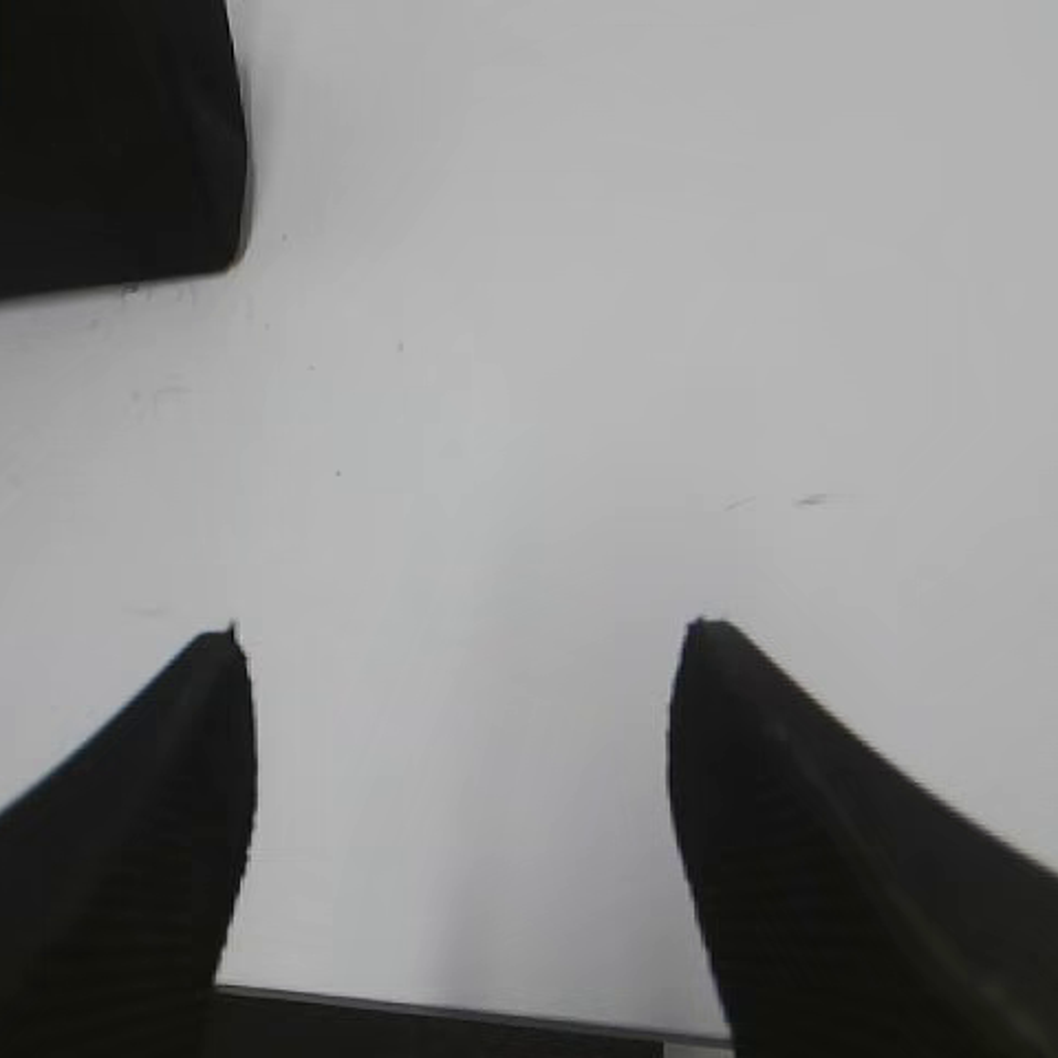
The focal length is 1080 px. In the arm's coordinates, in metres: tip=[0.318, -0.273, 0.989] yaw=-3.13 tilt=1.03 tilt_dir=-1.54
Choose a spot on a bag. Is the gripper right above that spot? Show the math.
Bag: pixel (100, 133)
Going straight down, the gripper lands at: (479, 1026)
Gap right in the picture ≈ -0.135 m
Gap up in the picture ≈ 0.293 m
Picture right, in the arm's axes = (cos(yaw), sin(yaw)) = (cos(-3.13), sin(-3.13)) = (-1.000, -0.012)
Picture up, in the arm's axes = (-sin(yaw), cos(yaw)) = (0.012, -1.000)
Move = gap right × picture right + gap up × picture up = -0.135 × (-1.000, -0.012) + 0.293 × (0.012, -1.000) = (0.139, -0.291) m
Goal = tip + move = (0.318, -0.273) + (0.139, -0.291) = (0.457, -0.564) m
Distance to move = √(0.139² + (-0.291)²) = 0.322 m
Lined up (within 0.02 m)? 0.322 ≥ 0.02, so no
